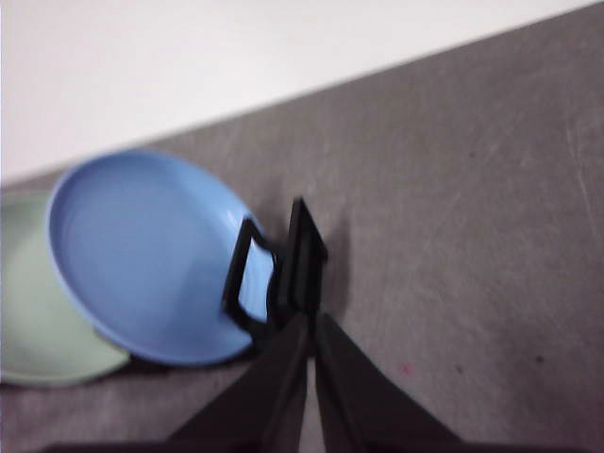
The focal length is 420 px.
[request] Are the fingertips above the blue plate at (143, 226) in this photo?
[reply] No.
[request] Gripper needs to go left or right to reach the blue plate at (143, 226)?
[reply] Left.
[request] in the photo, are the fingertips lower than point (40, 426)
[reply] No.
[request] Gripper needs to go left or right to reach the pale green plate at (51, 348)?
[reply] Left.
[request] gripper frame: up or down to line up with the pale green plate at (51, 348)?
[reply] Down.
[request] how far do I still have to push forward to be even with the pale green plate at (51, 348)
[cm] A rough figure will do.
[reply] 21 cm.
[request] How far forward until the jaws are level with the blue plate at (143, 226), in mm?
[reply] 238 mm.
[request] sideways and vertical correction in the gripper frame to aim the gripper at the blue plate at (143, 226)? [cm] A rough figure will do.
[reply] Left 14 cm, down 6 cm.
